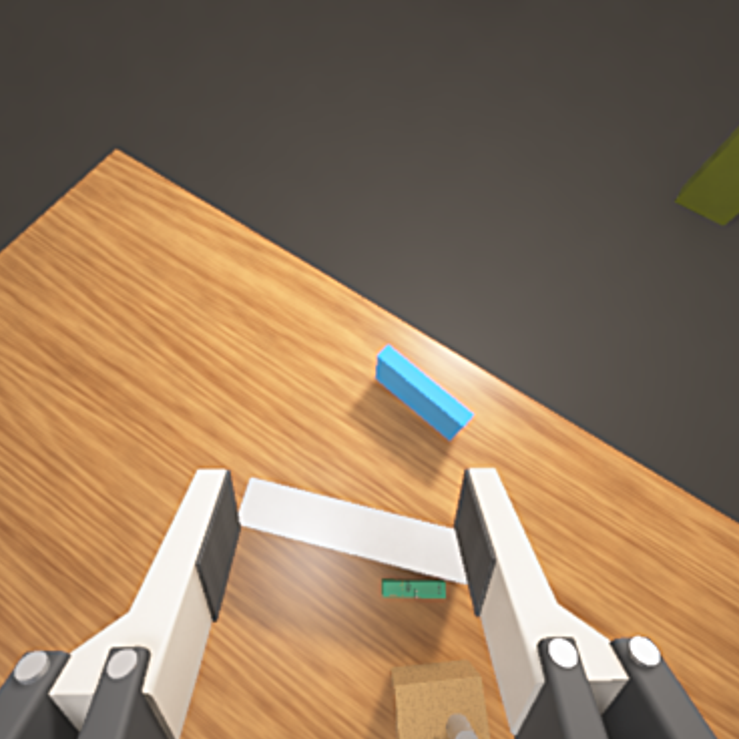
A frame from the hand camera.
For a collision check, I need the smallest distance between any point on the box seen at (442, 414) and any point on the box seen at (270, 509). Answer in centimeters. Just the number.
10.2

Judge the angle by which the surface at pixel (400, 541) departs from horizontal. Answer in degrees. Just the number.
0

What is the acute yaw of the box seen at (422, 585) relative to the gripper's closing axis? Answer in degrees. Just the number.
1

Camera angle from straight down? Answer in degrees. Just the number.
20

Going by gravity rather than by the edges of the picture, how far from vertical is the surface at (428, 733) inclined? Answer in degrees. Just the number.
88

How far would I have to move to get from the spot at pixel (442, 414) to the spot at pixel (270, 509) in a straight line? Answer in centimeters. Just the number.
20.0

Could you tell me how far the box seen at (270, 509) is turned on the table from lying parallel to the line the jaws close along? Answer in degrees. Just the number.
14

